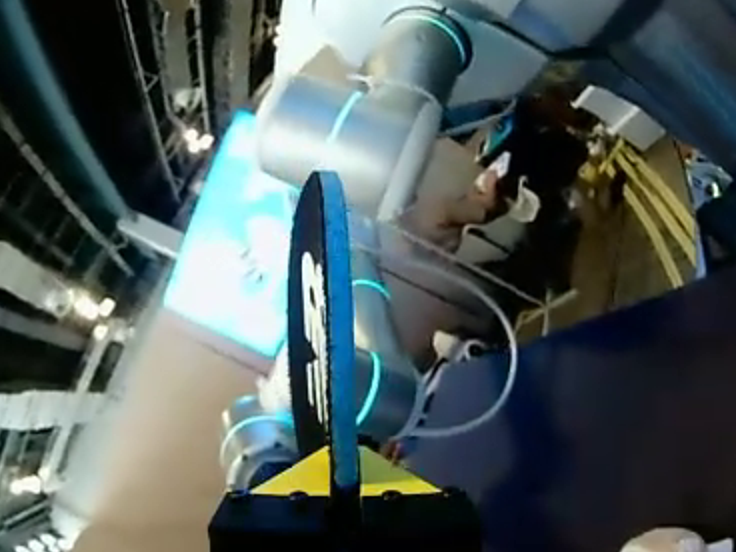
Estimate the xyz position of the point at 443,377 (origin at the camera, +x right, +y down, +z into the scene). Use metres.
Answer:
(0.204, 0.272, 1.112)

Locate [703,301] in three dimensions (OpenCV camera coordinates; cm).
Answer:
(41.8, 2.8, 40.5)

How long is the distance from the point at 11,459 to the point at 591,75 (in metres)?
10.721

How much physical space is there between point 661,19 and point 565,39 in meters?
0.167

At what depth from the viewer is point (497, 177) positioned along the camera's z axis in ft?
6.954

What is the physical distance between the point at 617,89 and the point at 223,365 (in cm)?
218.5

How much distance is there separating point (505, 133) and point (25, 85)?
6268 millimetres

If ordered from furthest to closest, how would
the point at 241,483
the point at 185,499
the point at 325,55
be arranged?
the point at 325,55, the point at 185,499, the point at 241,483

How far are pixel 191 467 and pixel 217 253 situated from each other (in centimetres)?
124.8

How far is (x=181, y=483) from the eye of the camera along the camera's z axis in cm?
206.5

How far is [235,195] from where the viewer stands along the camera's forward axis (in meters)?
1.850

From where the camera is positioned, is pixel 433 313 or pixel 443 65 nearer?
pixel 443 65

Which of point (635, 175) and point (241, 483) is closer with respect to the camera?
point (241, 483)

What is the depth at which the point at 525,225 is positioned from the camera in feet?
6.993

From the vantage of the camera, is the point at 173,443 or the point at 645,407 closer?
the point at 645,407

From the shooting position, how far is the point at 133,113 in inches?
274.51

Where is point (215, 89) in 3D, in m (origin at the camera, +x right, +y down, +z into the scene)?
(-3.365, -4.192, 8.344)

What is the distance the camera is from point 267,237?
1903 millimetres

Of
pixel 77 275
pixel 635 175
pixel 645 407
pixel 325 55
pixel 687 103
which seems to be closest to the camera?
pixel 645 407

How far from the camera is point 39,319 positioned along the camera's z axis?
6470mm

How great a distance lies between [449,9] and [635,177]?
180.4cm

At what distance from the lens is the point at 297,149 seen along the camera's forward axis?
1.289 feet

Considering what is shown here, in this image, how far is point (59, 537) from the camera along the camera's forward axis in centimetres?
682.5
